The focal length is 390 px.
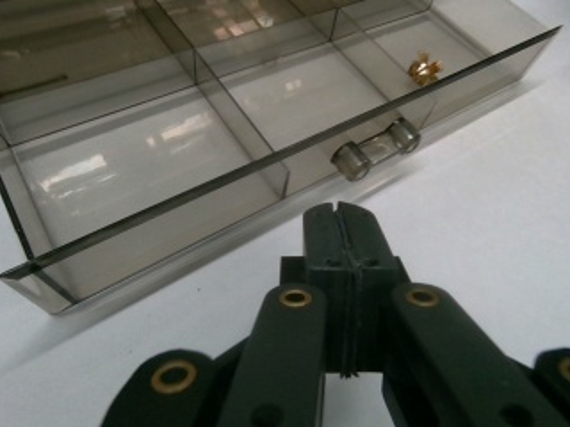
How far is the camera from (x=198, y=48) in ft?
0.59

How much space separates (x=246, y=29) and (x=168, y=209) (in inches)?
5.02

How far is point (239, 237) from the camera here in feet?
0.43

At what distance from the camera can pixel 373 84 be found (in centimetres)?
18.1

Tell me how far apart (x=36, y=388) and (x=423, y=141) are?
159 millimetres

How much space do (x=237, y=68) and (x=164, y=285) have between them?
4.16 inches

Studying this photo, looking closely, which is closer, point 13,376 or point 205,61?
point 13,376

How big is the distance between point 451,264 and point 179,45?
0.14 meters

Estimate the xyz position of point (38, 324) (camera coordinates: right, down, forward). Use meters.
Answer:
(-0.070, 0.031, 0.110)

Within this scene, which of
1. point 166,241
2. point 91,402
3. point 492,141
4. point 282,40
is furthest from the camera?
point 282,40

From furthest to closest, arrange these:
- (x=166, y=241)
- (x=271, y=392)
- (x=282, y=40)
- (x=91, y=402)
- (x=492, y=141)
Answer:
(x=282, y=40), (x=492, y=141), (x=166, y=241), (x=91, y=402), (x=271, y=392)

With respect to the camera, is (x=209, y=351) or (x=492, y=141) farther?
(x=492, y=141)

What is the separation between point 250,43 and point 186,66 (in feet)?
0.11

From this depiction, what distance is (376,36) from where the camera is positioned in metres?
0.20

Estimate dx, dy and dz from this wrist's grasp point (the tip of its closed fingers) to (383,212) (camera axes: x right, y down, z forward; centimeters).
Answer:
(2.4, -0.8, 3.0)

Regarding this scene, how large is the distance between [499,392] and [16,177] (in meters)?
0.15

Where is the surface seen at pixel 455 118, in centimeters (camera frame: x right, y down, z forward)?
(7.8, -4.4, 17.5)

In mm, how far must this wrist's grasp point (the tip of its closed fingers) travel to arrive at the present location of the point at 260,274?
27

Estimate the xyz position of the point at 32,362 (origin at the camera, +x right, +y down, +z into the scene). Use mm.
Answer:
(-68, 40, 105)

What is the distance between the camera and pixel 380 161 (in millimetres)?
137

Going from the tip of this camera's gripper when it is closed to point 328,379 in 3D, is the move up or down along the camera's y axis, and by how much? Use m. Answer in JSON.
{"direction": "down", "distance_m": 0.039}

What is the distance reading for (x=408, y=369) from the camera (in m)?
0.06

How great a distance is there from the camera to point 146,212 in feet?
0.32

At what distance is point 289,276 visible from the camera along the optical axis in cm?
8.0

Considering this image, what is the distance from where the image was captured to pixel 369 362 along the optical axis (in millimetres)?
74

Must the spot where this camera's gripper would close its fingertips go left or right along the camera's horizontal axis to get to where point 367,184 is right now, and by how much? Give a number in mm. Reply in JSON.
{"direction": "right", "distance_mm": 19}

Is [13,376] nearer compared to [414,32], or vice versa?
[13,376]
